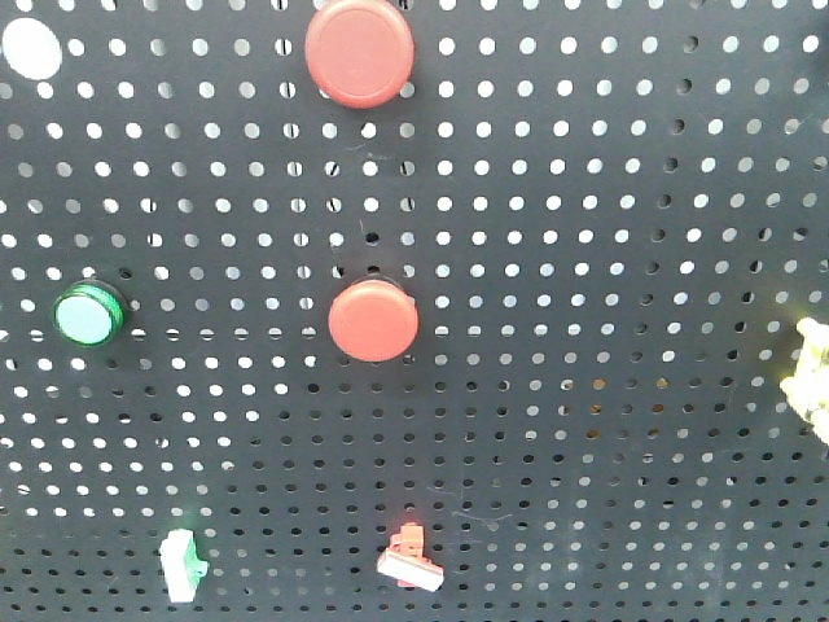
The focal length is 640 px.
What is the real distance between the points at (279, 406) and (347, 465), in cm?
5.1
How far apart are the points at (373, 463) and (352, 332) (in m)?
0.10
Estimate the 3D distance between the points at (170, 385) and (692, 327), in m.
0.26
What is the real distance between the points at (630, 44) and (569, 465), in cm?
21.0
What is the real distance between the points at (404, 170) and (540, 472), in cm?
17.9
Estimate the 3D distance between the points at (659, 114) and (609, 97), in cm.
2.3
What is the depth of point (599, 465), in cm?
34.4
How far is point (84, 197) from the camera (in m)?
0.27
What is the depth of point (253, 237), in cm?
27.9
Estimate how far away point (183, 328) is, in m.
0.30
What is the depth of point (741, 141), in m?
0.27
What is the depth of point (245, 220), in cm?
27.6
